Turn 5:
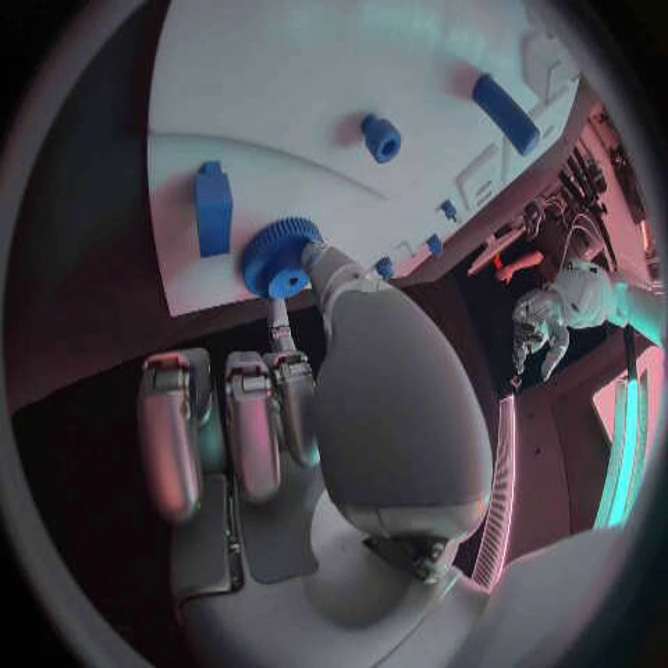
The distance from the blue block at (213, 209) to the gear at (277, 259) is 6.8cm.
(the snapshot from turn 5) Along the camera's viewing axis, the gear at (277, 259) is 11.6cm out.
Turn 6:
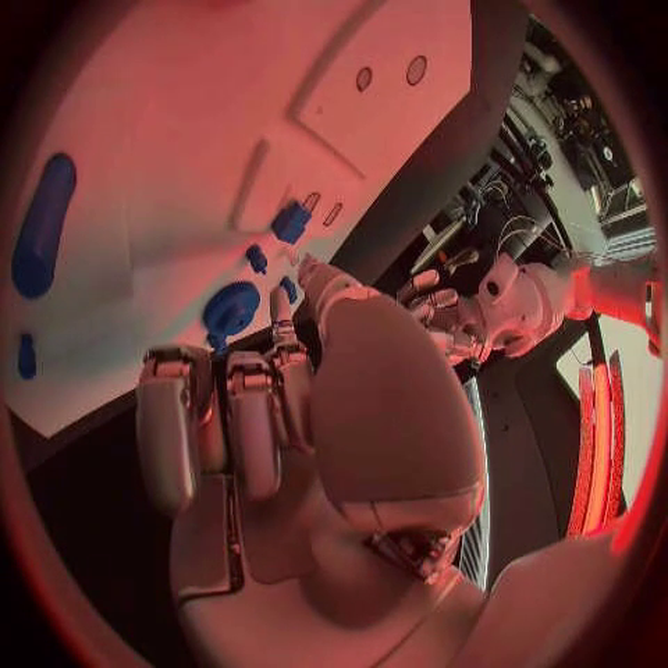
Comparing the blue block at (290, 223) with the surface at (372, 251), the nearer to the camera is the blue block at (290, 223).
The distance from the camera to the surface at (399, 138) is 13.0cm.
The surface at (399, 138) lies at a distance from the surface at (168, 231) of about 19.2cm.
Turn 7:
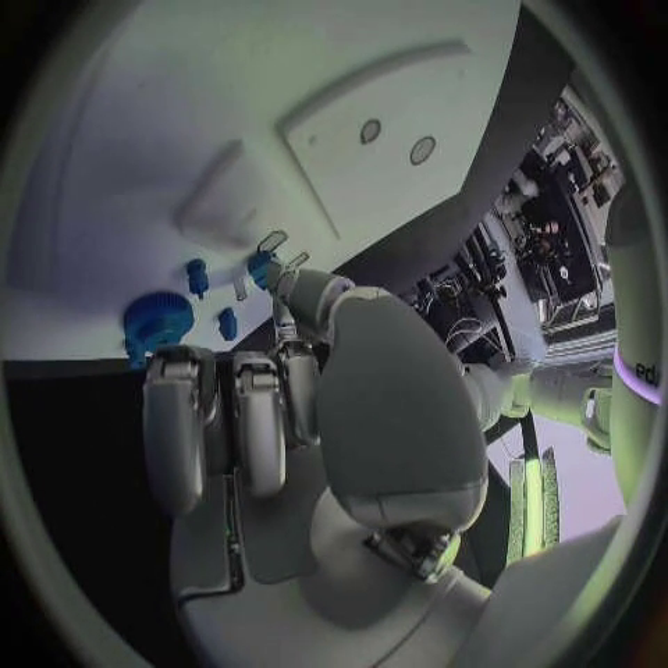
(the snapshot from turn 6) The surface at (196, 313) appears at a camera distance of 14.7cm.
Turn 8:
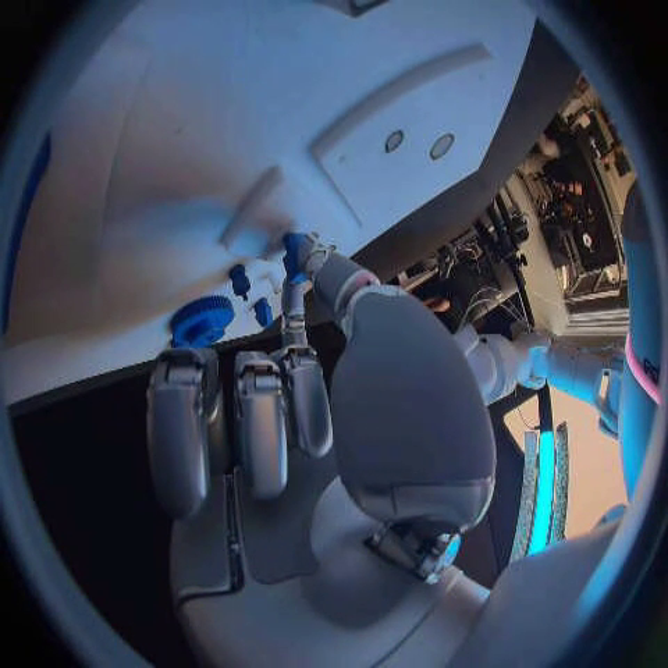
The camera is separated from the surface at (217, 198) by 7.3cm.
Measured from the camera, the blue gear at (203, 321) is 13.9cm away.
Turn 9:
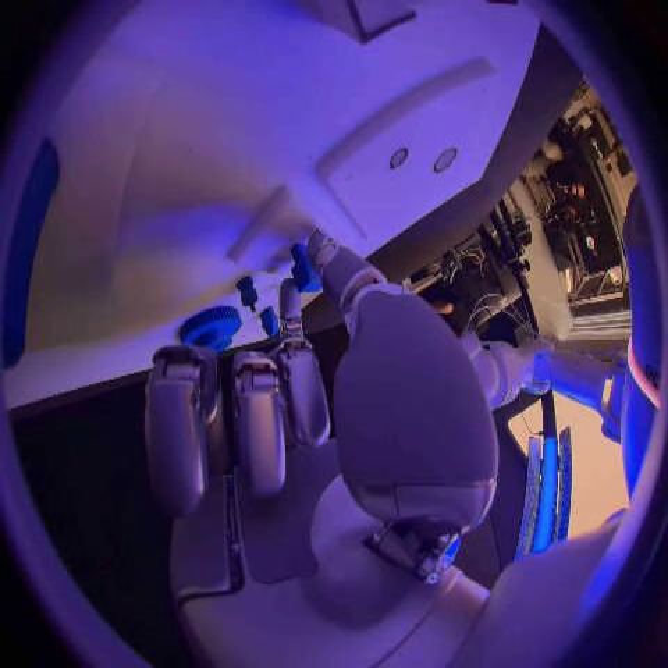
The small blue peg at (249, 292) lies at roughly 13.6cm from the camera.
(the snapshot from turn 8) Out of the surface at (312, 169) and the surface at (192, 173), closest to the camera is the surface at (192, 173).
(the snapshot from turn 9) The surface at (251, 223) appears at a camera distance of 9.1cm.
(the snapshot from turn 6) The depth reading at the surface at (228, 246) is 12.2cm.
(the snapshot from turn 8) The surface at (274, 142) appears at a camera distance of 6.4cm.
